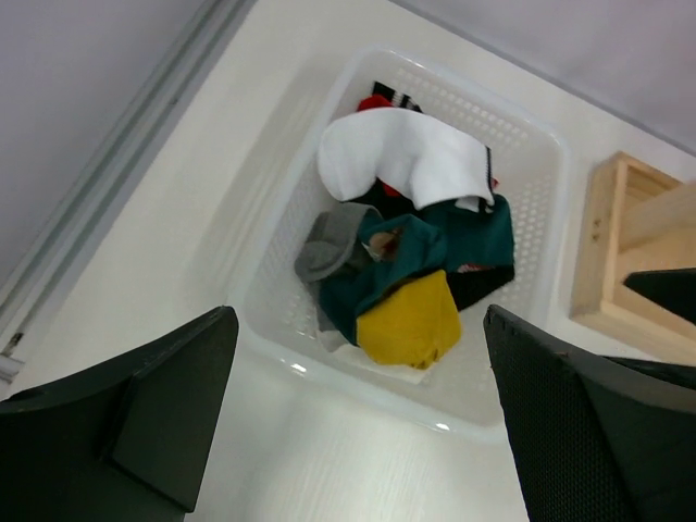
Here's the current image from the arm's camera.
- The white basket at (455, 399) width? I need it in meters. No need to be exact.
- Just about 0.27m.
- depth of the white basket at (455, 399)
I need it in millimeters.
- Somewhere near 417mm.
